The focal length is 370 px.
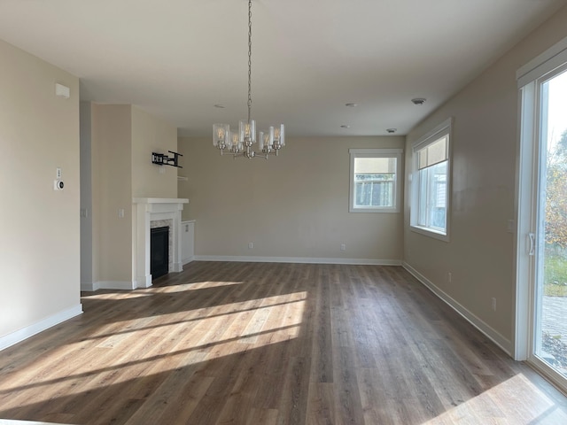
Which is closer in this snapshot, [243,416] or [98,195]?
[243,416]

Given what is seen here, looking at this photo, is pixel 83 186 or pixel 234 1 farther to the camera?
pixel 83 186

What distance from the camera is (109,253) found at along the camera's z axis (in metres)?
5.32

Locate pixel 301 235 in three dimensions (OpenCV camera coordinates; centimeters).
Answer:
(38, 47, 771)

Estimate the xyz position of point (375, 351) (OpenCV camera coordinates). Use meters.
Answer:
(0.77, 1.17, 3.10)

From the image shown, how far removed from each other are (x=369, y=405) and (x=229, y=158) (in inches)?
245

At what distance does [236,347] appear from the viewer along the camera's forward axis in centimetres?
319

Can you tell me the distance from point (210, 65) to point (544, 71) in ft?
9.25

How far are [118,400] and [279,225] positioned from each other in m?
5.60

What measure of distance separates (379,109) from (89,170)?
4169mm

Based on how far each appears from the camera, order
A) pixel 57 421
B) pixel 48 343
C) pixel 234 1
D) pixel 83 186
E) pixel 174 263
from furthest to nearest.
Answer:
1. pixel 174 263
2. pixel 83 186
3. pixel 48 343
4. pixel 234 1
5. pixel 57 421

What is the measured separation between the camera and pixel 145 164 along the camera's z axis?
5629 mm

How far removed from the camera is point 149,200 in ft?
17.6

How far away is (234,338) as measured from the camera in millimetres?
3396

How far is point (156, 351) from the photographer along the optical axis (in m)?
3.09

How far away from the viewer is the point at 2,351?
3049 millimetres

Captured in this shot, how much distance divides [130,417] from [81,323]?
2.04 metres

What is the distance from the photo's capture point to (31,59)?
11.2ft

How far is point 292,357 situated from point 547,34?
3089mm

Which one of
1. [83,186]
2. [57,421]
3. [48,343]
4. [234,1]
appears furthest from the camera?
[83,186]

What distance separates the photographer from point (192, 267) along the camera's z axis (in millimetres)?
7016

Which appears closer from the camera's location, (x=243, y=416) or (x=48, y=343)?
(x=243, y=416)

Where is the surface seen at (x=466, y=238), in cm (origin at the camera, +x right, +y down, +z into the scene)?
(204, 29, 412)
